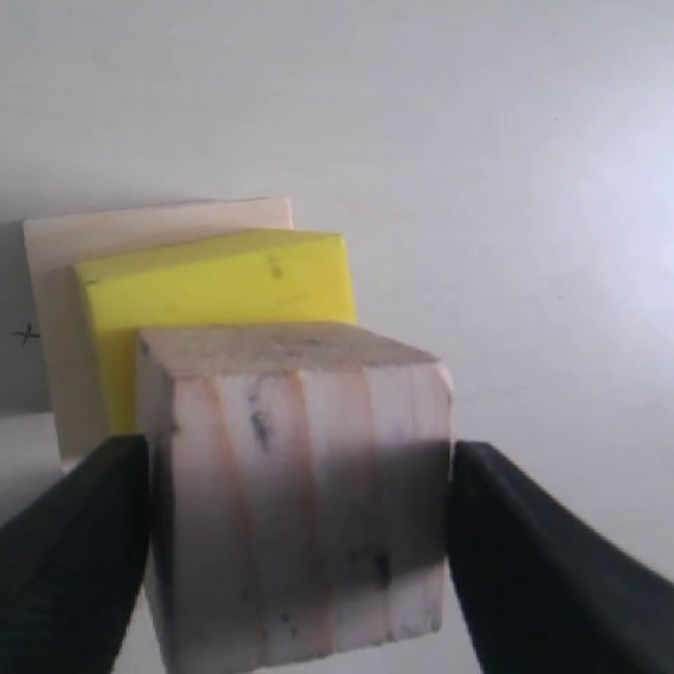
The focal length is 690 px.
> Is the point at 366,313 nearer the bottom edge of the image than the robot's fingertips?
nope
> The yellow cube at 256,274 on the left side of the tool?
yep
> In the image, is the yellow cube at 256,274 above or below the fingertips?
above
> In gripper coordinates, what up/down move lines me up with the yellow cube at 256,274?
up: 2.4 centimetres
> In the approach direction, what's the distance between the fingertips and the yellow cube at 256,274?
4.7 centimetres
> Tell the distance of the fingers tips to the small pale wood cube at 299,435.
1.8 centimetres
